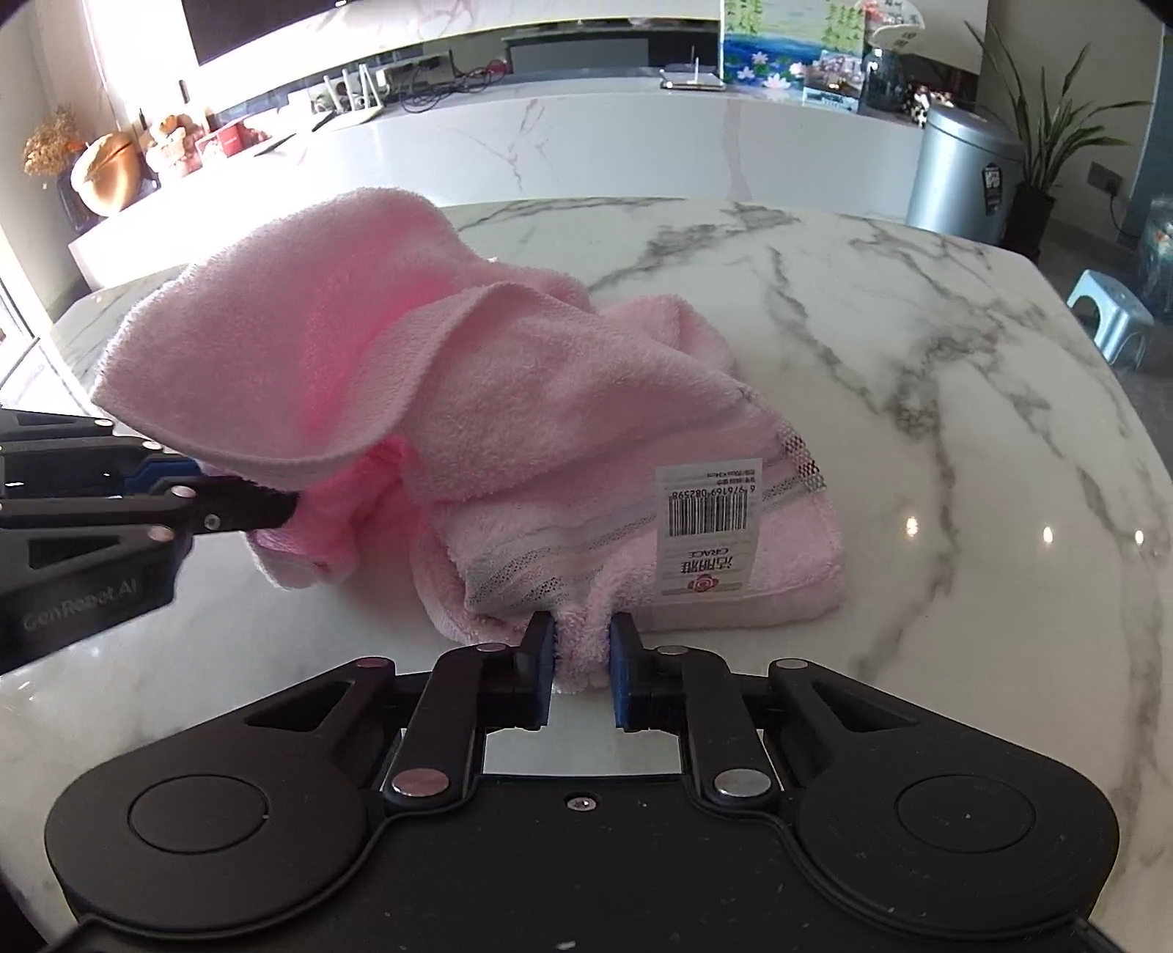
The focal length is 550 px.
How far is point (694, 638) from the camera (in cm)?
17.3
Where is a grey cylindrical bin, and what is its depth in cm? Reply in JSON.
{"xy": [971, 160], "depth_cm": 79.0}
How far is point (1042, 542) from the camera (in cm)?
18.3
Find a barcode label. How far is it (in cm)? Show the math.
Pixel: (694, 511)
Opposite edges: (668, 514), (748, 507)
Size in pixels = sqrt((748 - 668)**2 + (514 - 507)**2) = 80 px
Real size ~ 2.2 cm
Depth = focal length * real size / size in pixels = 550 * 2.2 / 80 = 15.1 cm
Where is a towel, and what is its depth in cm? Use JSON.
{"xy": [446, 398], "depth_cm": 15.6}
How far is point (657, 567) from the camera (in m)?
0.154
